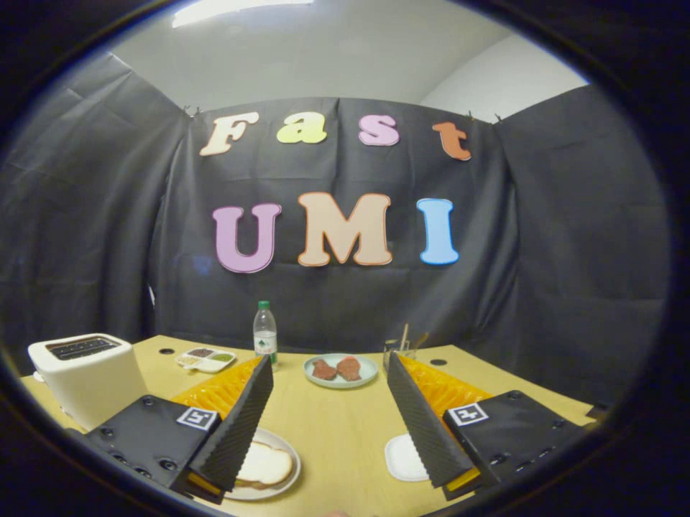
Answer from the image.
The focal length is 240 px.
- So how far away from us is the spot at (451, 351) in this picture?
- about 73.8 cm
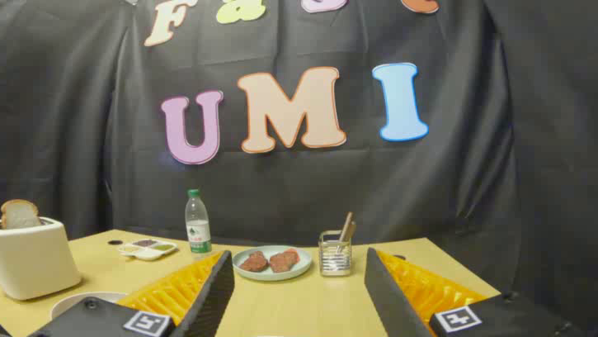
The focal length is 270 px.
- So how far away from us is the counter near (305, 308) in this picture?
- about 45.1 cm
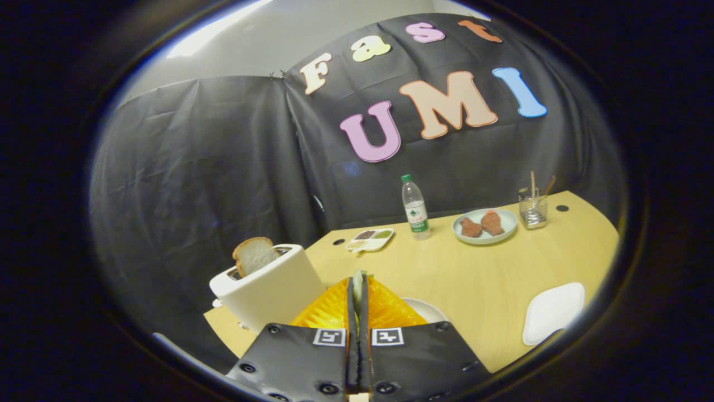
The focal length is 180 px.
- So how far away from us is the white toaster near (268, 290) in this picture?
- about 26.3 cm
